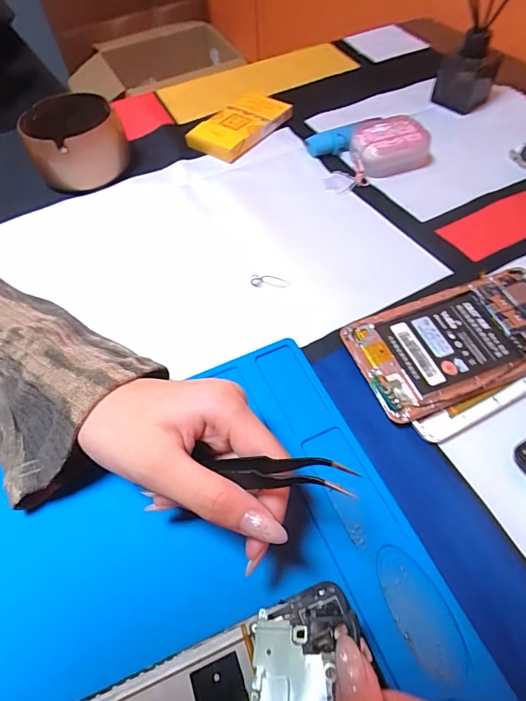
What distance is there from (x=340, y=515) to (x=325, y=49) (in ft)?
1.797

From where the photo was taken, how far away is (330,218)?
0.365 meters

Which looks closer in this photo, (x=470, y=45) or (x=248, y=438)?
(x=248, y=438)

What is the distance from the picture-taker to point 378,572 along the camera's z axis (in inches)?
7.81

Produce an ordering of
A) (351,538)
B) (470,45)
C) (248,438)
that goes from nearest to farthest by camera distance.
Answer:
(248,438)
(351,538)
(470,45)

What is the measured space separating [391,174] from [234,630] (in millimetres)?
364

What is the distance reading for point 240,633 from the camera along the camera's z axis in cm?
18.4

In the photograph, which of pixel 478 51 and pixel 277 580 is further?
pixel 478 51

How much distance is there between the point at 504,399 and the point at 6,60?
3.557ft

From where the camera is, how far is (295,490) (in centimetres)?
21.8

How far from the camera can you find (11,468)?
221mm

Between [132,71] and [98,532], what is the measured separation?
119.5 centimetres

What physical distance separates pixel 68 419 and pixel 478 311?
25.2 centimetres

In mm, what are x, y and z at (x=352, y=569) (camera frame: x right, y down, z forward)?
(43, 106, 200)

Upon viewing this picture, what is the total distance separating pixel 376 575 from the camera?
198 millimetres

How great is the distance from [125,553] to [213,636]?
60 millimetres

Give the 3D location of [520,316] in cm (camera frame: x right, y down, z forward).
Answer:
(16.3, -2.1, 26.1)

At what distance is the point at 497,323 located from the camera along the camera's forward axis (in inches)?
10.31

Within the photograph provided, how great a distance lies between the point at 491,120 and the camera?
16.26 inches

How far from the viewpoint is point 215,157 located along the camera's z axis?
1.328ft

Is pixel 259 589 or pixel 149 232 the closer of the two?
pixel 259 589

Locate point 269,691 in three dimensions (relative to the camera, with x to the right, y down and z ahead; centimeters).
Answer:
(0.2, 13.0, 15.8)

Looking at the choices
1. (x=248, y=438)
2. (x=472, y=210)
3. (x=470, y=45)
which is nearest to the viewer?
(x=248, y=438)
